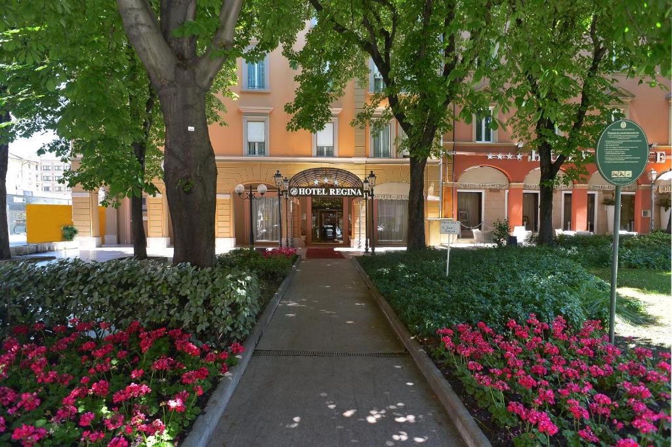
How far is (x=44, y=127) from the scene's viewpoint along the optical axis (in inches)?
387

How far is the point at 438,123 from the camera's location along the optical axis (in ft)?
33.1

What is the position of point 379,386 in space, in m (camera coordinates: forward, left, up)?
(3.92, -0.49, -1.83)

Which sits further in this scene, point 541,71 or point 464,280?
point 464,280

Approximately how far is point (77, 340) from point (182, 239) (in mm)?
1669

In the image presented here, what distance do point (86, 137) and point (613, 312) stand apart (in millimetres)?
7344

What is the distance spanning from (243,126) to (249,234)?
622 centimetres

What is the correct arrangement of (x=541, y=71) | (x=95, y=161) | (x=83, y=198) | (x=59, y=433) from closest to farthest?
1. (x=59, y=433)
2. (x=541, y=71)
3. (x=95, y=161)
4. (x=83, y=198)

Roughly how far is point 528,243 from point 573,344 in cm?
1319

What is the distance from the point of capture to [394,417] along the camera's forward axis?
3.32m

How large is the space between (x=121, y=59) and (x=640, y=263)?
562 inches

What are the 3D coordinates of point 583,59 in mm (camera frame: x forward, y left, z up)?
(10867, -7681, 5090)

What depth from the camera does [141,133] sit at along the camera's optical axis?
23.7 feet

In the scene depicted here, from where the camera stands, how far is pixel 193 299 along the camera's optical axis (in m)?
4.20

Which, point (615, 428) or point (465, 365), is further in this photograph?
point (465, 365)

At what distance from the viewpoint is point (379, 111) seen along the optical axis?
761 inches

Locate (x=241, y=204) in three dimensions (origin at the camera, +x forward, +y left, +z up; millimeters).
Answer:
(20891, 5628, 1157)

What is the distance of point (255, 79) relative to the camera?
19.2 meters

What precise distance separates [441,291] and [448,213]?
14.6 meters

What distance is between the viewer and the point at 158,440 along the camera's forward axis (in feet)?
8.22

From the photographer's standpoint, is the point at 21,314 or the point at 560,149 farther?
the point at 560,149

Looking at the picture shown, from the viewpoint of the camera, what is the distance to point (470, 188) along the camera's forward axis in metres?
20.4

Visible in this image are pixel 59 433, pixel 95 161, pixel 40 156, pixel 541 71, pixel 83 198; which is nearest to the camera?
pixel 59 433
